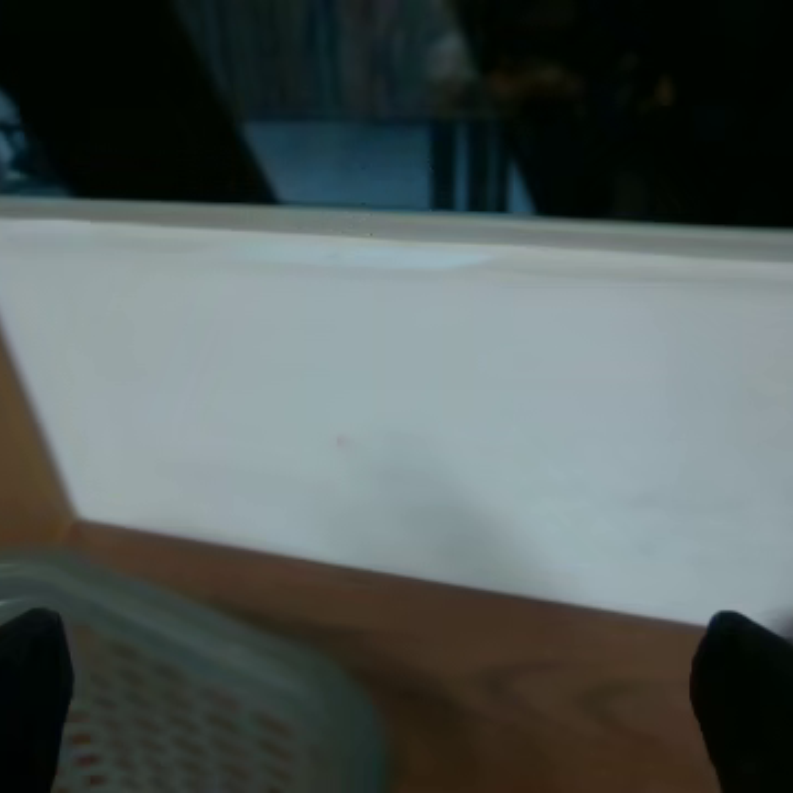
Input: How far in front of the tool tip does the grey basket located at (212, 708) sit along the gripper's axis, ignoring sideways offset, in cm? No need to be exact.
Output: 20 cm
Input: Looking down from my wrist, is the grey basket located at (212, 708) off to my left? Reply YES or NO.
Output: YES
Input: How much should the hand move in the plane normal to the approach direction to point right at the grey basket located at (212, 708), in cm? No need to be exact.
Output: 9 cm to the left; 25 cm down
